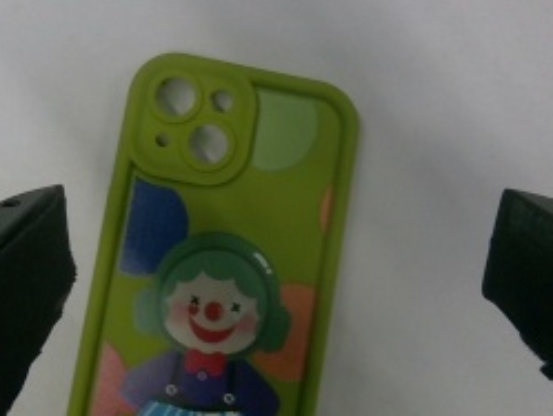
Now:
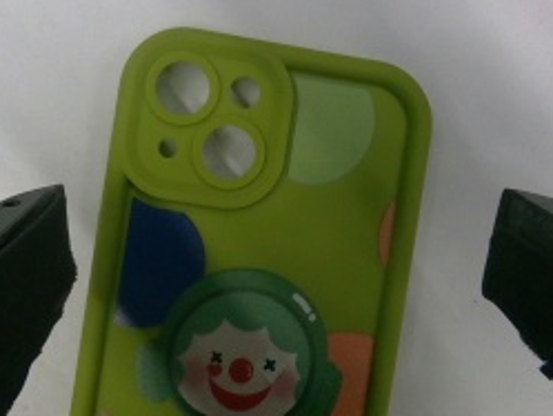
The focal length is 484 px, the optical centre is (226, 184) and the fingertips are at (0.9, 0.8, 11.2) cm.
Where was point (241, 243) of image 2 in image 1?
[215, 213]
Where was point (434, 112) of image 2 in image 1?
[362, 120]
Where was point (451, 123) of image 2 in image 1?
[378, 130]
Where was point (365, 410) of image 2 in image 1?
[309, 345]
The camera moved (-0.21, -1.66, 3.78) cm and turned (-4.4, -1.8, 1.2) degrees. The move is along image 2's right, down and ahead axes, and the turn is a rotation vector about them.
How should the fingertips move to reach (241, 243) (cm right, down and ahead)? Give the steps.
Match in image 1: (215, 213)
Lens distortion: small
With the camera's turn undone = (215, 213) rotated by (4.4, 1.8, -1.2) degrees = (230, 176)
Disparity in y = 176 - 243 = -67 px
Pixels from centre = 176 - 184 = -8 px
Depth = (focal length · move down - pixels from centre · move ahead) / disparity = (484 · (-1.66) - (-8) · 3.78) / (-67) = (-803.44 - (-30.24)) / (-67) = -773.2 / (-67) = 11.5 cm
Right of the camera = (x - centre x) · depth / focal length = (241 - 226) · 11.5 / 484 = 0.4 cm
Down from the camera = (y - centre y) · depth / focal length = (243 - 184) · 11.5 / 484 = 1.4 cm
From the fingertips = (right, down, depth) - fingertips = (0.4, 1.4, 11.5) - (0.9, 0.8, 11.2) = (-0.5, 0.6, 0.3) cm
Would the fingertips close on that exact spot? yes
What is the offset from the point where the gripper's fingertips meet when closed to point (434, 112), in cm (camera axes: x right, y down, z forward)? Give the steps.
Match in image 1: (362, 120)
Lens distortion: small
With the camera's turn undone = (362, 120) rotated by (4.4, 1.8, -1.2) degrees = (379, 78)
Disparity in x = 379 - 434 = -55 px
Pixels from centre = 379 - 226 = 153 px
Depth = (focal length · move right - pixels from centre · move ahead) / disparity = (484 · (-0.21) - 153 · 3.78) / (-55) = (-101.64 - 578.34) / (-55) = -679.98 / (-55) = 12.4 cm
Right of the camera = (x - centre x) · depth / focal length = (434 - 226) · 12.4 / 484 = 5.3 cm
Down from the camera = (y - centre y) · depth / focal length = (112 - 184) · 12.4 / 484 = -1.8 cm
From the fingertips = (right, down, depth) - fingertips = (5.3, -1.8, 12.4) - (0.9, 0.8, 11.2) = (4.4, -2.6, 1.2) cm
Would the fingertips close on that exact spot? no
